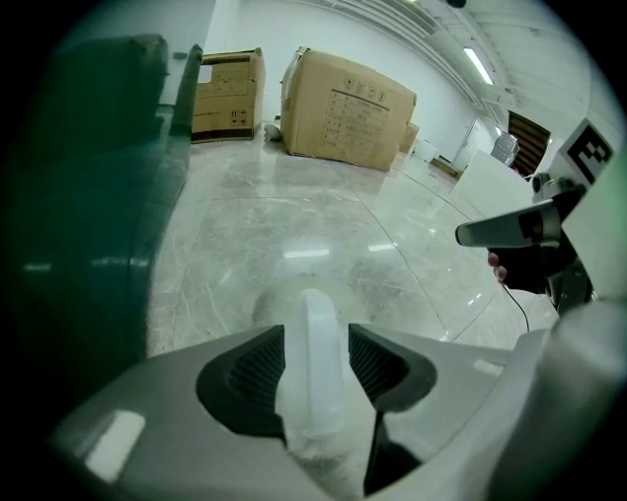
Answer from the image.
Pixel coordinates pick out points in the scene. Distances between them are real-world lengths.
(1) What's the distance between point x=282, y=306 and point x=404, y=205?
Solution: The distance is about 506 mm.
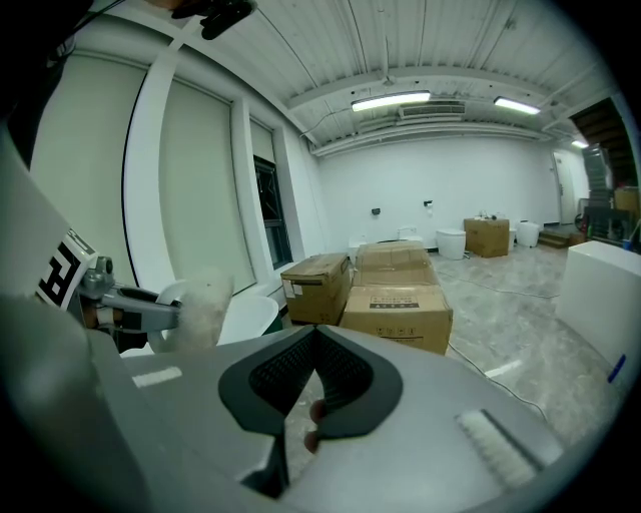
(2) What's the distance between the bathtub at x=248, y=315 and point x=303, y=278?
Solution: The distance is about 498 mm.
